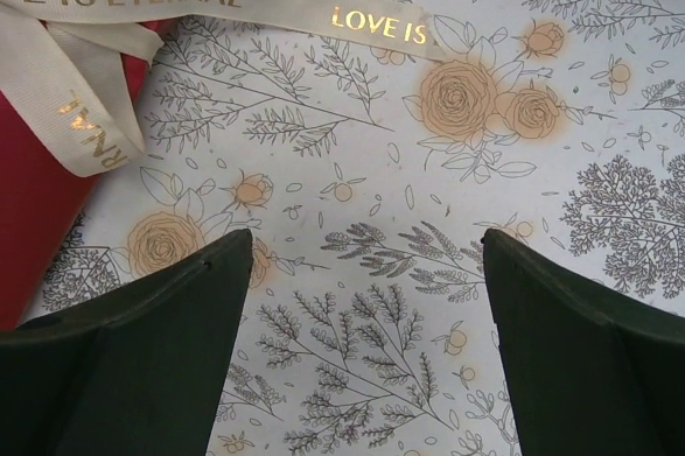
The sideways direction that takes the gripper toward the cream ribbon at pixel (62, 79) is left.
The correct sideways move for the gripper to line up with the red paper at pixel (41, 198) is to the left.
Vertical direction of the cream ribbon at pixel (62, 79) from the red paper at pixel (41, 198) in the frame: up
